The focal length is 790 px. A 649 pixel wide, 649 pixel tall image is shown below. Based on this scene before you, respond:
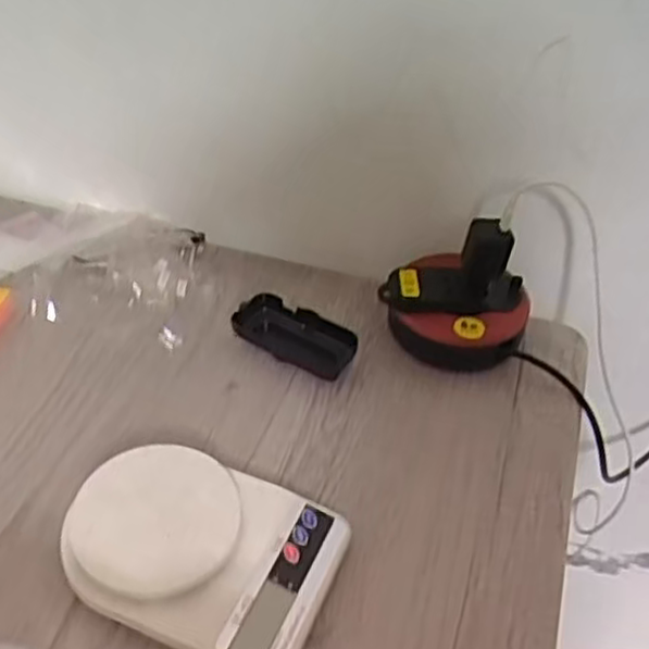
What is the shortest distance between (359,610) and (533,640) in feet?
0.366

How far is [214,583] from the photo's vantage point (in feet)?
1.657

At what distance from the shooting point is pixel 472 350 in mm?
662

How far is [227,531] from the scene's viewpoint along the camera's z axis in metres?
0.532

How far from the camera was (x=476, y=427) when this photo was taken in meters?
0.632

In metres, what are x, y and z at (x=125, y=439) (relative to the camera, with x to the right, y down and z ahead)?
(-0.154, 0.089, 0.604)

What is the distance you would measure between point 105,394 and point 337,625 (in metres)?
0.264

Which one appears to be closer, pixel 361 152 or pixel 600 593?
pixel 361 152

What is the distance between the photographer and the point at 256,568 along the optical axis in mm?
515

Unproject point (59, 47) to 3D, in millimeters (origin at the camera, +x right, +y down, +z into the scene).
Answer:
(-235, -246, 696)

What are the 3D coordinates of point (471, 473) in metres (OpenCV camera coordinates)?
(0.111, 0.113, 0.600)

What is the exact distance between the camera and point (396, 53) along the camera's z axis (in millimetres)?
487

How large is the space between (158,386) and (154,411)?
0.041 m

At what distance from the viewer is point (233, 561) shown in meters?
0.518

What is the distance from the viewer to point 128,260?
699 millimetres

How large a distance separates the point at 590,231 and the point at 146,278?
0.387 meters

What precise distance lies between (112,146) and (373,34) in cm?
38.7

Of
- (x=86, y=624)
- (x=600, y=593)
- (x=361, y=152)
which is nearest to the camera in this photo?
(x=86, y=624)

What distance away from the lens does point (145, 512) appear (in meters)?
0.524

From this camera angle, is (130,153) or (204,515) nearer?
(204,515)

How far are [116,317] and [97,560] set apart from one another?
242mm

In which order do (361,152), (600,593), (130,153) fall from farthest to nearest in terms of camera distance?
(600,593) → (130,153) → (361,152)

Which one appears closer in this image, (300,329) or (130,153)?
(300,329)
